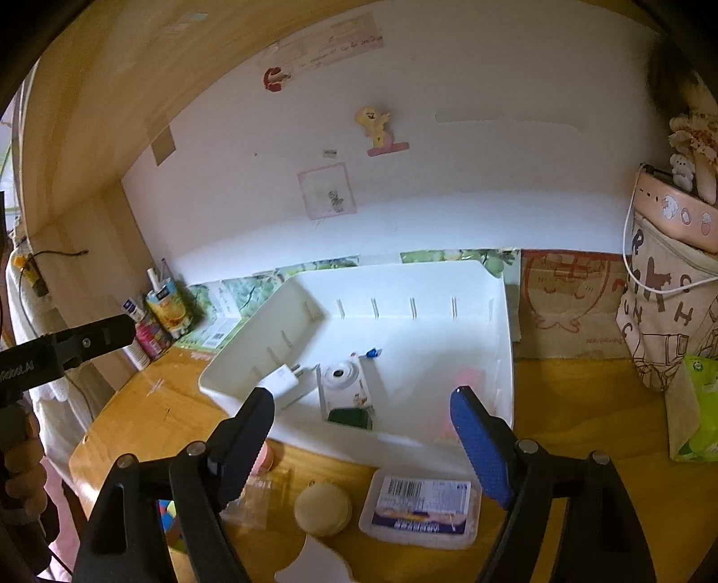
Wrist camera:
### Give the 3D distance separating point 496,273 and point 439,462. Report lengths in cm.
It comes to 24.3 cm.

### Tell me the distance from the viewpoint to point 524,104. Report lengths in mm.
Depth: 189 mm.

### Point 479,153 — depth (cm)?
It's about 24.6 cm away.

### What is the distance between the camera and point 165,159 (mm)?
About 368 mm.

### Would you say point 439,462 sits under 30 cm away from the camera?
Yes.

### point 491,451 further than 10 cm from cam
No.

